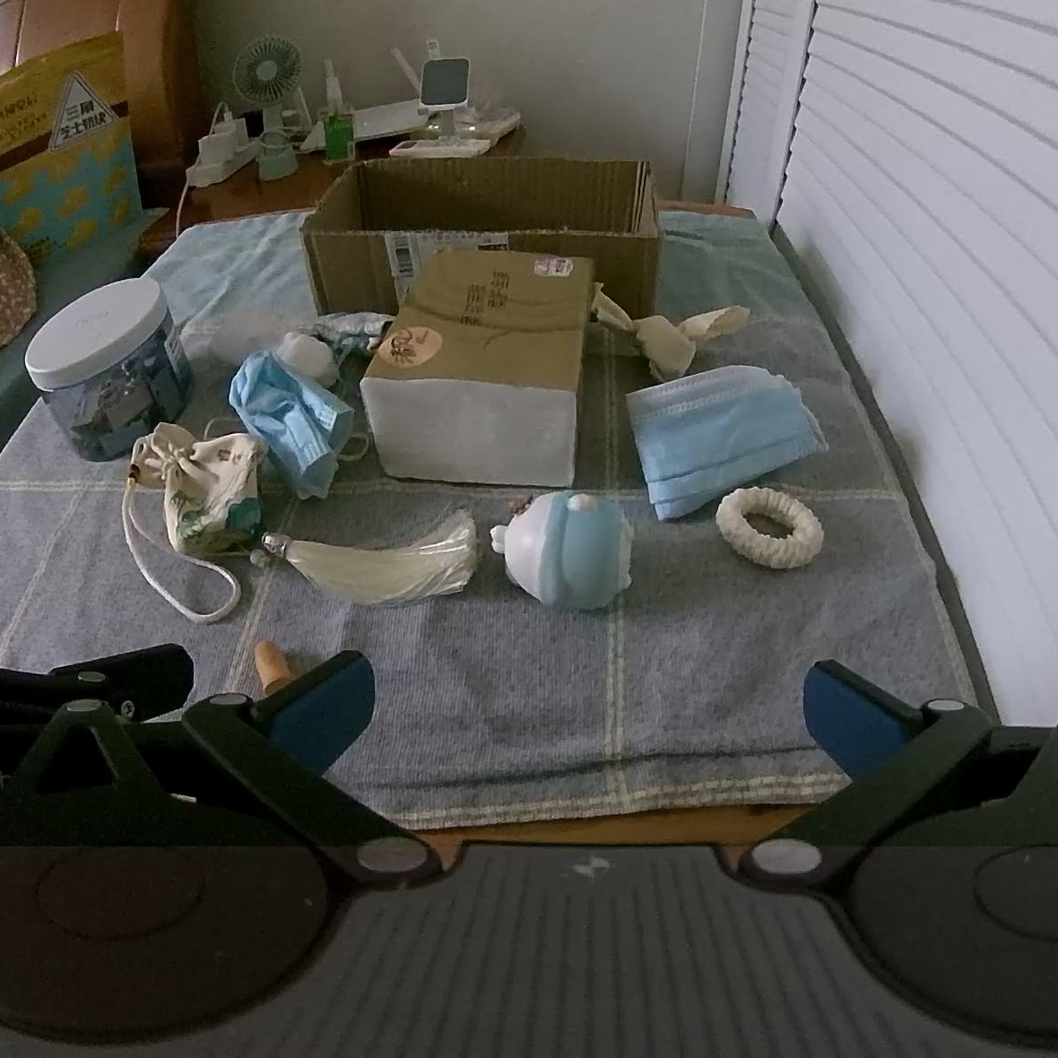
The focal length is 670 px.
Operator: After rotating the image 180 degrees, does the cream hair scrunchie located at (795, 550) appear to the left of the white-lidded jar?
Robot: yes
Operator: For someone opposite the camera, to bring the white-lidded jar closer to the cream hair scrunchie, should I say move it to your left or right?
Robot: left
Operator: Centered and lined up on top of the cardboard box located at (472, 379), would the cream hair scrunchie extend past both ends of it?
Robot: no
